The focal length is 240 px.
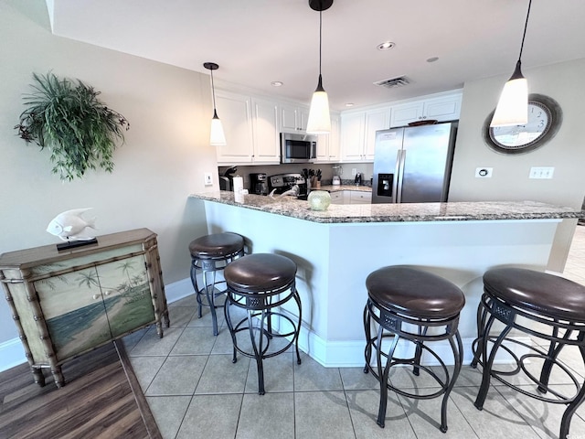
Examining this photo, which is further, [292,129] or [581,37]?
[292,129]

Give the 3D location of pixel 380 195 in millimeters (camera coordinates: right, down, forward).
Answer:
(1293, -355, 3451)

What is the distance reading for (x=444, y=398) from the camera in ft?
3.81

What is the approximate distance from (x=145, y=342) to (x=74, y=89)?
1928 mm

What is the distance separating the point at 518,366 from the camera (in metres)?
1.31

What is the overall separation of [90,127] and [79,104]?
0.15m

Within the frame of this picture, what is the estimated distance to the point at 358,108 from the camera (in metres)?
3.87

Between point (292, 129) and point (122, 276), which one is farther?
point (292, 129)

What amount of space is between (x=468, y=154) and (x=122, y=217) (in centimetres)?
374

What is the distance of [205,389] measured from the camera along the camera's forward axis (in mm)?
1446

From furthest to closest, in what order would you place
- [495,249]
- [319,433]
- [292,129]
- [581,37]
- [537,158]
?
[292,129] > [537,158] > [581,37] > [495,249] > [319,433]

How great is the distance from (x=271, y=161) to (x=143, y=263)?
206 centimetres

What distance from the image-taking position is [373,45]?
1761 millimetres

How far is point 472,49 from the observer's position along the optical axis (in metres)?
1.90

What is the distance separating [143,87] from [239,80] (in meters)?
0.94

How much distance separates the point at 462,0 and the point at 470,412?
225cm

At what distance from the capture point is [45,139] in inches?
61.9

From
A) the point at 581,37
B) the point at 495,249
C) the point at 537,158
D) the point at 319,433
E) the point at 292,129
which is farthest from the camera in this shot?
the point at 292,129

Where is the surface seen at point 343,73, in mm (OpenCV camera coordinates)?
(503, -1447, 2336)

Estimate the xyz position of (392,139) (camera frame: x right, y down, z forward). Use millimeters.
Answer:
(1354, -1082, 3184)

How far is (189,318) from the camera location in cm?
212

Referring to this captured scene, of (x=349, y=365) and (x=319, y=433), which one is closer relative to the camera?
(x=319, y=433)

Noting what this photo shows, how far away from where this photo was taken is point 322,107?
142 cm
